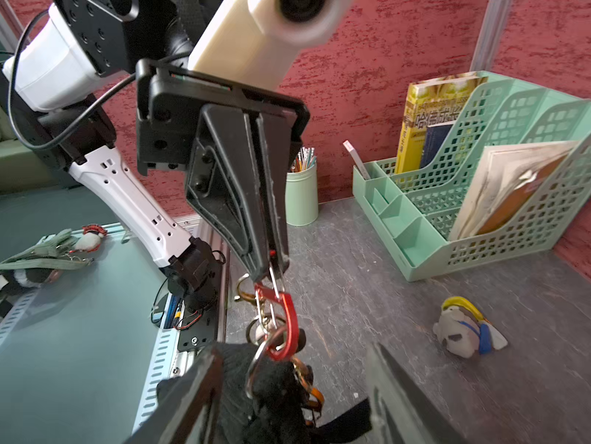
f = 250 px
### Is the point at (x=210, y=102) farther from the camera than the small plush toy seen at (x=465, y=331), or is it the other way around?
The small plush toy seen at (x=465, y=331).

